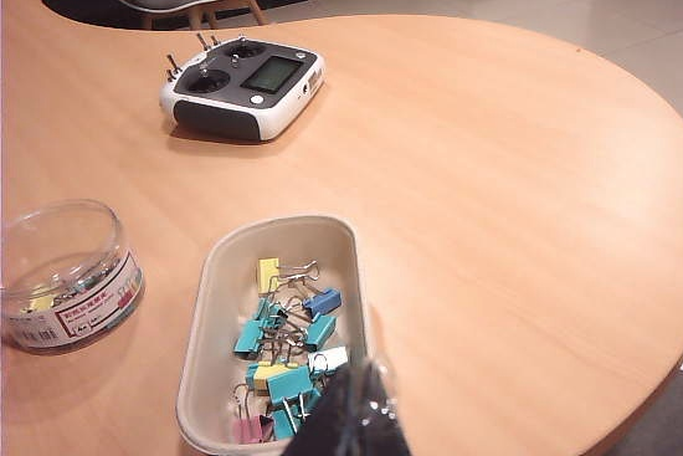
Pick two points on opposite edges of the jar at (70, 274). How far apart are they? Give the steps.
Physical size ≈ 11.6 cm
Endpoints: (65, 202), (76, 346)
Size in the image = √((76 − 65)² + (346 − 202)²) = 144 px
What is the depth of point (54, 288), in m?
0.397
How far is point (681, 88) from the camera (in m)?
2.216
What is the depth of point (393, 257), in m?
0.474
